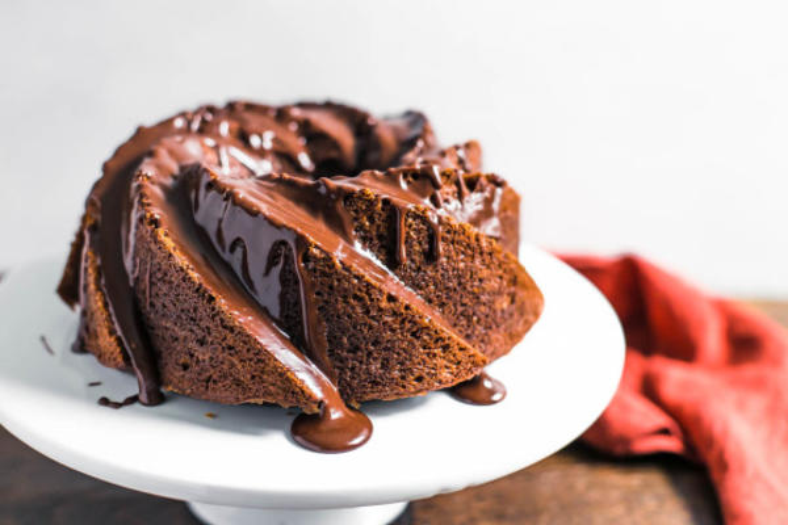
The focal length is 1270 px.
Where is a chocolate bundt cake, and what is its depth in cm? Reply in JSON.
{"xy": [298, 264], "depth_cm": 58.8}
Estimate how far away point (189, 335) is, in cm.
61.3
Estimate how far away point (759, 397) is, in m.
0.777
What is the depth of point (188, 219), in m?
0.629
